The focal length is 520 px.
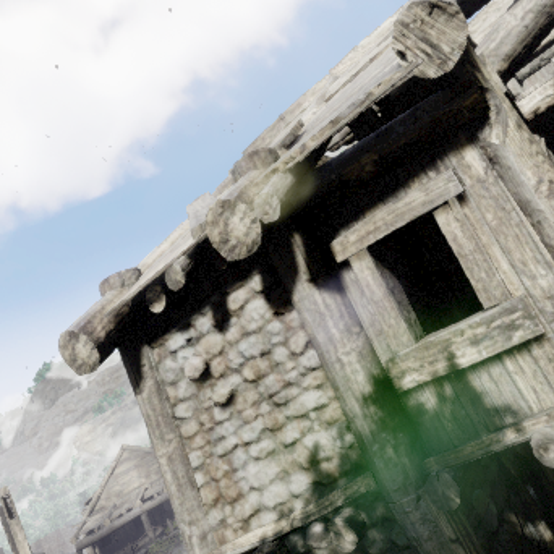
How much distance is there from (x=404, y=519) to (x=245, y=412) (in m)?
1.91

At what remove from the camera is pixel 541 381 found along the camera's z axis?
13.6 ft

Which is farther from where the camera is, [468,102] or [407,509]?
[407,509]

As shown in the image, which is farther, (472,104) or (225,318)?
(225,318)

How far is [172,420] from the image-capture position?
6172mm

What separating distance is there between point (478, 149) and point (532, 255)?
978 mm

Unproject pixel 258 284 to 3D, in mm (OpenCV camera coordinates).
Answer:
(-191, 62, 5450)

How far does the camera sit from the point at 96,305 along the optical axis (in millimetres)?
6214

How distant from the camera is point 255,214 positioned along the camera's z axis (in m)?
4.45

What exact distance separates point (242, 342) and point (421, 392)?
1.96 meters

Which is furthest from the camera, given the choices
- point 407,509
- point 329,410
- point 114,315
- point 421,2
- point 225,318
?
point 114,315

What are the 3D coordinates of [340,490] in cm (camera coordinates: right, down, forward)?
(60, 197, 493)

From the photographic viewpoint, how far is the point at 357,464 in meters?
4.93

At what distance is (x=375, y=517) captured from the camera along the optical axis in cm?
485

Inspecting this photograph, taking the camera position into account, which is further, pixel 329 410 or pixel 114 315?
pixel 114 315

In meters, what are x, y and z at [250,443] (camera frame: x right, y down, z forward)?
(-0.28, 1.74, 5.63)

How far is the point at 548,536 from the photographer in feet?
18.9

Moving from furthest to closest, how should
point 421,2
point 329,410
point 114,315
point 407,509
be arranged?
point 114,315 → point 329,410 → point 407,509 → point 421,2

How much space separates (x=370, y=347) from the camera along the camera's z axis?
4.87 metres

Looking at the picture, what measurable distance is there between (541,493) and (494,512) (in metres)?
2.42

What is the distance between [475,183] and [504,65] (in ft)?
9.32

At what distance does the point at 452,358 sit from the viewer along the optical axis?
441 cm

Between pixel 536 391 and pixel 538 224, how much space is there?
1.35 meters
